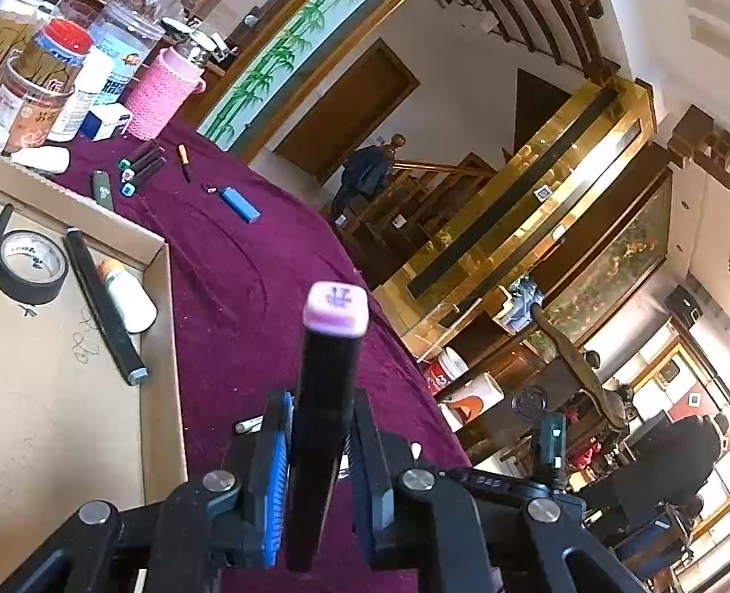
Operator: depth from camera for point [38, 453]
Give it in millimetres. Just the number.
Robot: 149
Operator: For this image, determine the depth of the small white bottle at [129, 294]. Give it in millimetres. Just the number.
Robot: 256
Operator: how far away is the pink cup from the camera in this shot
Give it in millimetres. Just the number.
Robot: 485
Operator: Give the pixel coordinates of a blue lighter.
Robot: [241, 204]
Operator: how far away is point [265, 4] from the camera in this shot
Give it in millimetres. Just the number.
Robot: 1136
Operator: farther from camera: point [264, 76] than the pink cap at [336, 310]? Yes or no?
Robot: yes
